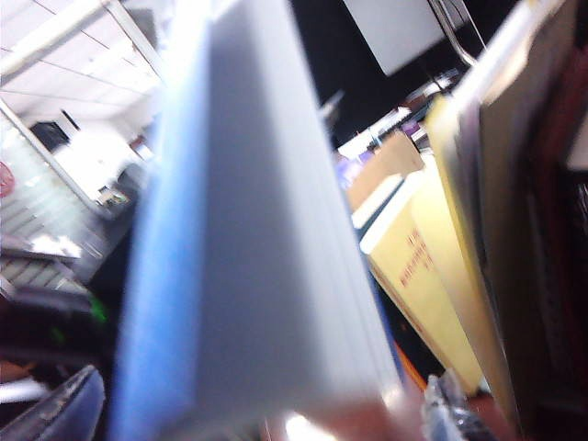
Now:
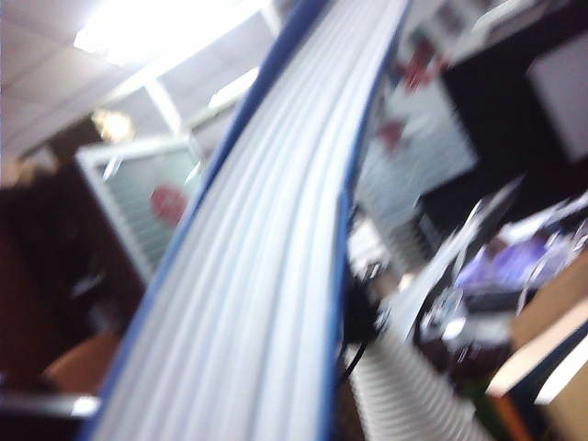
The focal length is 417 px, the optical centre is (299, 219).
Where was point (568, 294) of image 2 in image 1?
[377, 174]
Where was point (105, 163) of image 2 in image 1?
out of view
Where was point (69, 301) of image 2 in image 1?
out of view
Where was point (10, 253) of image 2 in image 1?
out of view
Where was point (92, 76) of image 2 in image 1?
out of view
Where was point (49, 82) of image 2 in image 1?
out of view
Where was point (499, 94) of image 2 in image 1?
[317, 14]
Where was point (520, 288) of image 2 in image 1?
hidden
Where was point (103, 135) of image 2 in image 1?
out of view
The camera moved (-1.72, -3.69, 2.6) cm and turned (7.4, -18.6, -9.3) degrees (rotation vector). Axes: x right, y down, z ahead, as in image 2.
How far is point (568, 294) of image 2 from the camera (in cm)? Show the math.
In image 1: (377, 174)
Lens distortion: small
Without the rotation = (377, 174) rotated by (-7.4, 18.6, 9.3) degrees = (534, 253)
Parallax in y = 253 - 294 = -41 px
Pixels from centre = 253 - 219 = 34 px
Depth = (focal length * move down - pixels from centre * move ahead) / parallax = (417 * (-3.69) - 34 * 2.6) / (-41) = (-1538.73 - 88.4) / (-41) = -1627.13 / (-41) = 39.7 cm
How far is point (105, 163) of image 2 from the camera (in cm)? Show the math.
In image 1: out of view, so can't triangulate
Estimated depth: about 220.8 cm
